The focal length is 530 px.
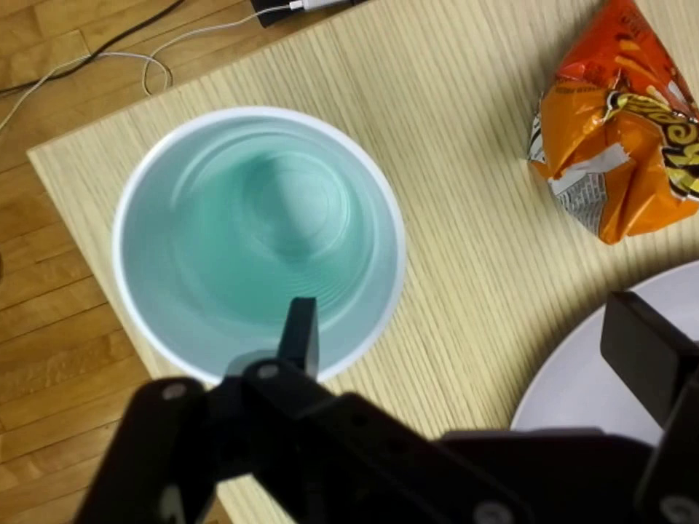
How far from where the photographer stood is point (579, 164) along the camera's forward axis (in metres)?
0.245

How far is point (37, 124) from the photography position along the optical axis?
937mm

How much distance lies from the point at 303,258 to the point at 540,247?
0.132m

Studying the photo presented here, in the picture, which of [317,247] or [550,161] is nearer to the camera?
[550,161]

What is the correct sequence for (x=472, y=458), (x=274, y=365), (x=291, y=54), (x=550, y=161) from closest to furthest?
(x=472, y=458), (x=274, y=365), (x=550, y=161), (x=291, y=54)

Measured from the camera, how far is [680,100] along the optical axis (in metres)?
0.243

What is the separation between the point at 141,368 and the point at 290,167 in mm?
897

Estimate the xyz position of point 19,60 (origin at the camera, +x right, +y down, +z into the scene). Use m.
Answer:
(-0.558, -0.341, 0.913)

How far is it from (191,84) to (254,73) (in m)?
0.033

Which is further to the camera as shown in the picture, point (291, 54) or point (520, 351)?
point (520, 351)

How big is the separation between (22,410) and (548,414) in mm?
1085

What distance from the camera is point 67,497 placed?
1111mm

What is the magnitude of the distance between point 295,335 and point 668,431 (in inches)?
3.20

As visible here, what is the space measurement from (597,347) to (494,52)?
17.5 cm

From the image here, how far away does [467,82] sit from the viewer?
0.273m

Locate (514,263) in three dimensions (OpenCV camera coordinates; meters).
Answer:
(0.092, 0.001, 0.296)

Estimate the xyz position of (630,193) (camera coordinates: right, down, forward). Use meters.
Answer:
(0.123, -0.030, 0.231)

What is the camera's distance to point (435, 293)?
30.0cm

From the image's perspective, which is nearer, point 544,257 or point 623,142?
point 623,142

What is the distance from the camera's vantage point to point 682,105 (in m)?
0.241

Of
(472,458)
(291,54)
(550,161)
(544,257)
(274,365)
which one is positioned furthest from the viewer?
(544,257)

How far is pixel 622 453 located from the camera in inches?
3.54

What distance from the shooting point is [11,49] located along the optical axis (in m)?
0.909
